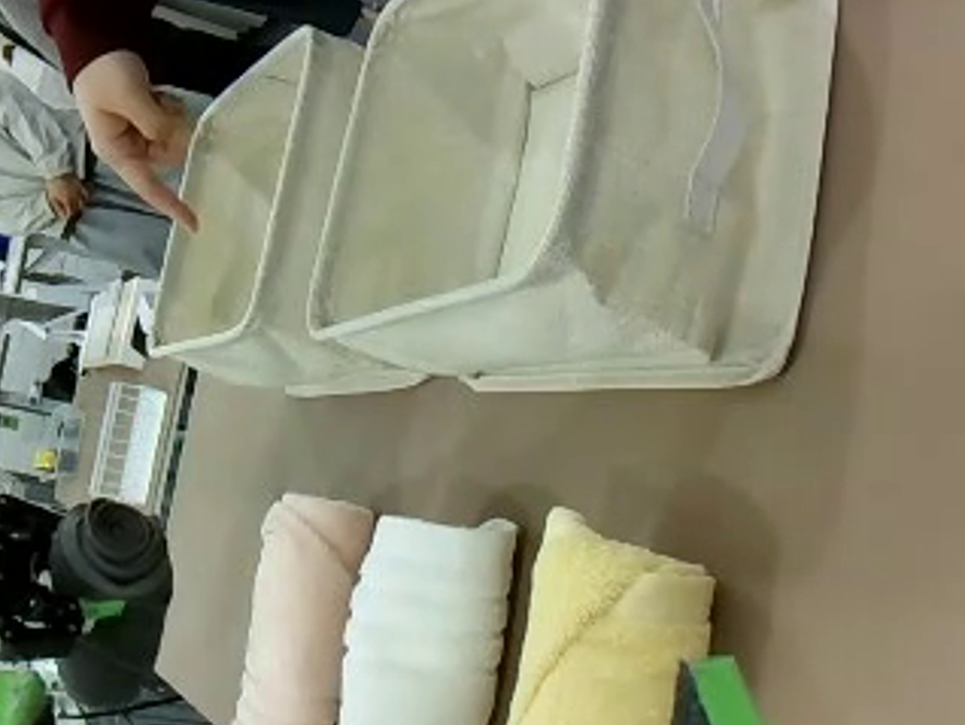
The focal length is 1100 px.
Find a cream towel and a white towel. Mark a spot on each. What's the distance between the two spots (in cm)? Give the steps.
Cream towel: pixel (311, 538), depth ≈ 72.6 cm
White towel: pixel (432, 596), depth ≈ 57.3 cm
Difference across the image ≈ 7.5 cm
Depth difference = 72.6 - 57.3 = 15.3 cm
Total distance = sqrt(difference across the image^2 + depth difference^2) = sqrt(7.5^2 + 15.3^2) = 17.0 cm
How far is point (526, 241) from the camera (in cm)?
66.7
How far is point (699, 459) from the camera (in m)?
0.497
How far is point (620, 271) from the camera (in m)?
0.421
